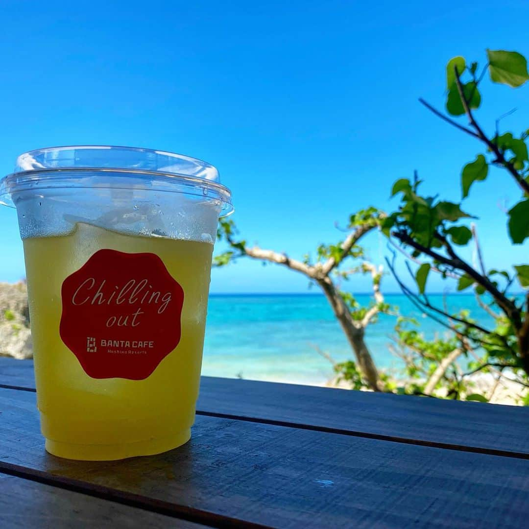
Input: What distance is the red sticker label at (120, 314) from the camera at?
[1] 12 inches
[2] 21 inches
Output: [1] 12 inches
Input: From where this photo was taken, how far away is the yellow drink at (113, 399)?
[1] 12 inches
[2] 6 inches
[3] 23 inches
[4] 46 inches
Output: [1] 12 inches
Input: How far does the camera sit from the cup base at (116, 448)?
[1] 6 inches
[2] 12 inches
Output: [2] 12 inches
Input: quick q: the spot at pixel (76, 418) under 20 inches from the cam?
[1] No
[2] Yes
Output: [2] Yes
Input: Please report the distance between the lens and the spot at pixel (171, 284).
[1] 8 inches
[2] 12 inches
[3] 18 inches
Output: [2] 12 inches
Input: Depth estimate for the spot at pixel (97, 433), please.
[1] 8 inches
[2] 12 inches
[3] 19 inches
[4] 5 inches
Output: [2] 12 inches
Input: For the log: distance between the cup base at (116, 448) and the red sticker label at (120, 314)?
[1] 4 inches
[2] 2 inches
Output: [2] 2 inches
